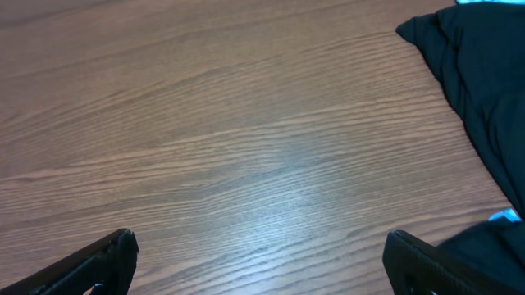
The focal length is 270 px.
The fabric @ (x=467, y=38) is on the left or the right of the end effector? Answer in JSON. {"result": "right"}
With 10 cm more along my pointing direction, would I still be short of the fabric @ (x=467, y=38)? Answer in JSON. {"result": true}
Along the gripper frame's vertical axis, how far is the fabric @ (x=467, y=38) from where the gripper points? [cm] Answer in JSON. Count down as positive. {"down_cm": -6}
